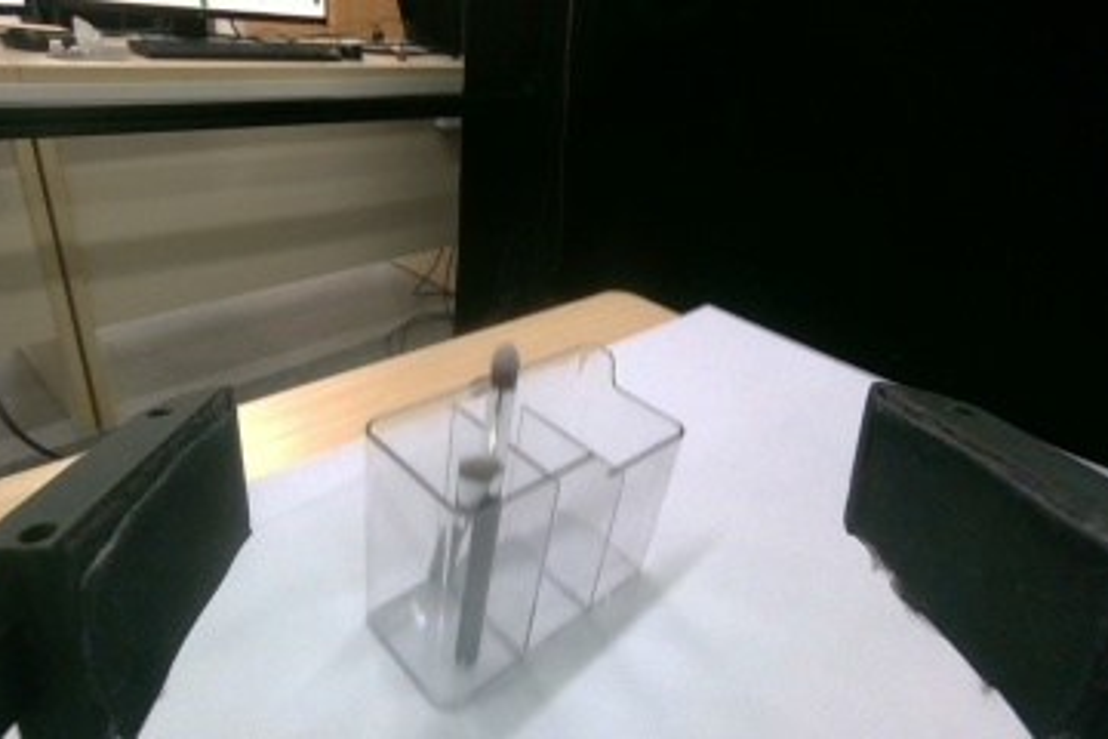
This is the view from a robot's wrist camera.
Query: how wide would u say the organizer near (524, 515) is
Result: 0.15 metres.
